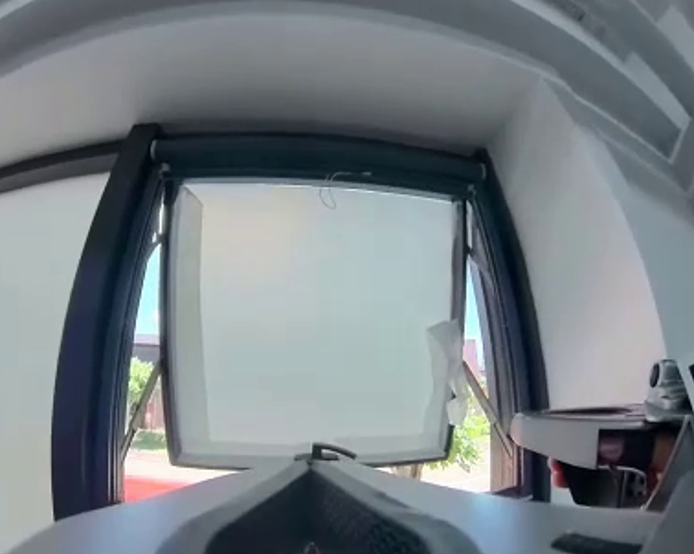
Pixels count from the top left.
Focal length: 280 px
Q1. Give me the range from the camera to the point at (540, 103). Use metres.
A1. 0.542 m

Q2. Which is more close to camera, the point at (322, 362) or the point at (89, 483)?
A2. The point at (89, 483)

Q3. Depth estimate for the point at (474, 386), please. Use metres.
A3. 0.661 m

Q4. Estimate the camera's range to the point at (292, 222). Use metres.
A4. 0.721 m

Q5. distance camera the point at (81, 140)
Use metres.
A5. 0.547 m

